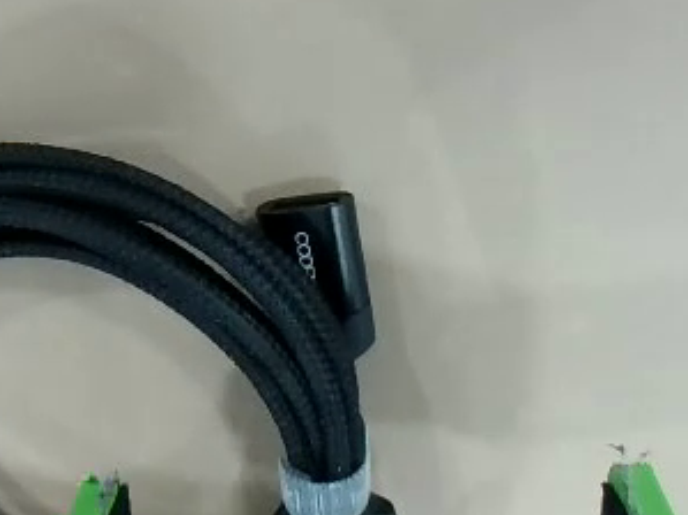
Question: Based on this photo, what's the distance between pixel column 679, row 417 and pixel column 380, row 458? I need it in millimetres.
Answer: 69

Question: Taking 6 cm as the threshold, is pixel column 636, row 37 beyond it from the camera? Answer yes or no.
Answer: Yes.

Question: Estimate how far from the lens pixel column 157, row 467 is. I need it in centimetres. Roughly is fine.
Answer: 18

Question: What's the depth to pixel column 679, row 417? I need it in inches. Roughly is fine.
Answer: 7

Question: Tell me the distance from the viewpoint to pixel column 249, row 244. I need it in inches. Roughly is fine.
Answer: 5

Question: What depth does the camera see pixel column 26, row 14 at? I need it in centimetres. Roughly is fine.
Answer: 14

